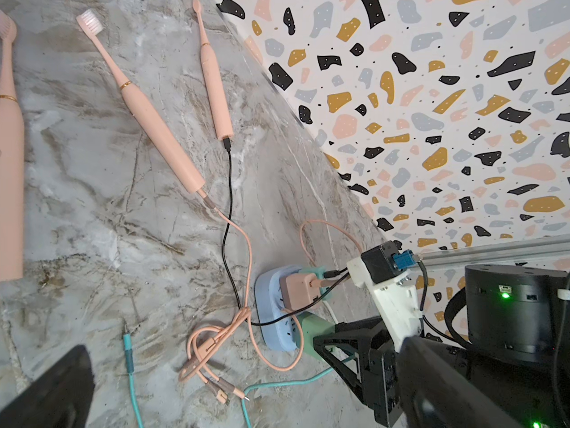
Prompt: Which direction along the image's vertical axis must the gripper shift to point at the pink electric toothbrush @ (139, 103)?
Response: up

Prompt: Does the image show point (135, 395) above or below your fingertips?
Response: below

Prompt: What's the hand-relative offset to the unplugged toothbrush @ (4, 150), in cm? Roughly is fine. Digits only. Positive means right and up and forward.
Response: -18, 1, 15

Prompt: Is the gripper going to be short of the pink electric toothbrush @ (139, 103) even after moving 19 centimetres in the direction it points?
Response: yes

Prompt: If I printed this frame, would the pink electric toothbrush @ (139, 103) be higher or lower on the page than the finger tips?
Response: higher

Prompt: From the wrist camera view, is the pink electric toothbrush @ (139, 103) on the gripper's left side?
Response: yes

